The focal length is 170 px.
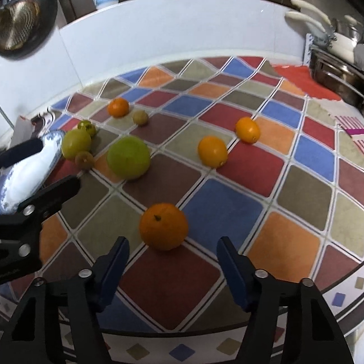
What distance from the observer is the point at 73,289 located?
0.176 ft

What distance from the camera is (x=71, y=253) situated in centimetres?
15.1

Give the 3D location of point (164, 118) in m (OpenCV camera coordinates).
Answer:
(-0.027, -0.104, 0.270)

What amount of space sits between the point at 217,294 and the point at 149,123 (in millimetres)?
253

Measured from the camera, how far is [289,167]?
186 mm

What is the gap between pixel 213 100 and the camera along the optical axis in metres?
0.291

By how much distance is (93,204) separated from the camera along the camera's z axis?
0.187 m

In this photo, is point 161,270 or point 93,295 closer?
point 93,295

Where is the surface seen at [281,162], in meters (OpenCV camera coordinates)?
(0.124, -0.025, 0.190)

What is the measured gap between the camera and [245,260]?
8.5 centimetres

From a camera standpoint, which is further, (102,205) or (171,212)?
(102,205)

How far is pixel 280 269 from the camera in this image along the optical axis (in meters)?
0.121

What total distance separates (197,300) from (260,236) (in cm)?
7.9

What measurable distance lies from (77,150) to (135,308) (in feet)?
0.714

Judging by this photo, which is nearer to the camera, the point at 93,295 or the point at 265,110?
the point at 93,295

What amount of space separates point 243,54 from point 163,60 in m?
0.233

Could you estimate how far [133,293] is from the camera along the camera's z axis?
0.124m
